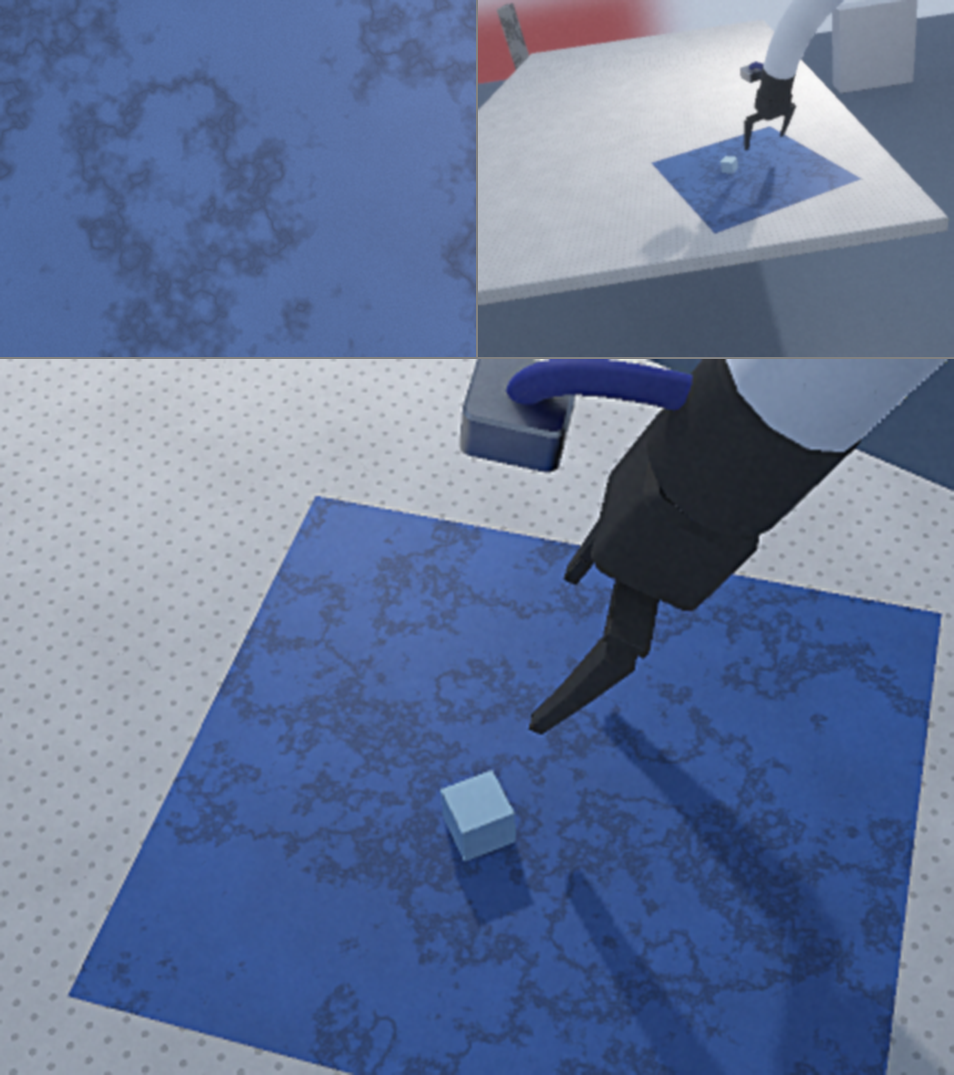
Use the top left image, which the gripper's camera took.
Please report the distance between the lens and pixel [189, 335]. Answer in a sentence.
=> Relative to the camera, pixel [189, 335] sits at a depth of 18.3 cm.
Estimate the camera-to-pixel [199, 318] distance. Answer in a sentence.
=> In camera coordinates, pixel [199, 318] has a depth of 18.4 cm.
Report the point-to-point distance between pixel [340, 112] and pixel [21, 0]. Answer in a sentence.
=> Going straight from pixel [340, 112] to pixel [21, 0] covers 6.7 cm.
